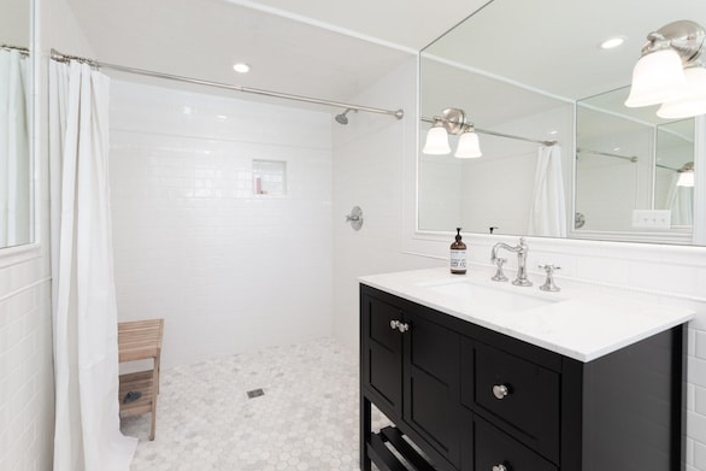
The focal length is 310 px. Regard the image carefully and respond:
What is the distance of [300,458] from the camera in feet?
5.36

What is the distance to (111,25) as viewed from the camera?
1778 mm

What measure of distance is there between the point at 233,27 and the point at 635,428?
2457 mm

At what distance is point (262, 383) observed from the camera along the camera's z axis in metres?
2.38

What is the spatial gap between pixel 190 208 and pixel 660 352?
2951 millimetres

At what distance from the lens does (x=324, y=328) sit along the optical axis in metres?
3.30

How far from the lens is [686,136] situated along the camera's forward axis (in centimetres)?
104

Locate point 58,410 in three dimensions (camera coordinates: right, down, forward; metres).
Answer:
(-1.25, 0.74, 1.31)

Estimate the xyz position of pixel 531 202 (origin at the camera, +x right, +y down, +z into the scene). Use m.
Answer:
(0.87, -0.16, 1.54)

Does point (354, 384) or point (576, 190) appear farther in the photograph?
point (354, 384)

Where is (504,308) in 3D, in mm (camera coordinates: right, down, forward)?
(656, 320, 1371)

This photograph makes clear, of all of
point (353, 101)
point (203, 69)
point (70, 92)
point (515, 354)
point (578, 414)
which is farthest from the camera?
point (353, 101)

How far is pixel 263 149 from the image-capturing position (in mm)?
2929

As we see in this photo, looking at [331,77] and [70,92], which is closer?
[70,92]

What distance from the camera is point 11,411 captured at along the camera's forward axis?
108 centimetres

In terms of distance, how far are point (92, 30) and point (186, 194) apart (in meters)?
1.20

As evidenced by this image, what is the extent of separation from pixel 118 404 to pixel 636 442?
7.48 ft

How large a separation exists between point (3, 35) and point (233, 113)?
1.81 metres

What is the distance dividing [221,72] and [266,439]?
2510 mm

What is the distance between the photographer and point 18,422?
3.71 ft

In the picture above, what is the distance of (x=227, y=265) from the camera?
2.85 meters

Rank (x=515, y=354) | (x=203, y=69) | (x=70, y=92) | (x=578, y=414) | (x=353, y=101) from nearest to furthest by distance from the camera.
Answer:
(x=578, y=414)
(x=515, y=354)
(x=70, y=92)
(x=203, y=69)
(x=353, y=101)

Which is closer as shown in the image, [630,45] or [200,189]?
[630,45]
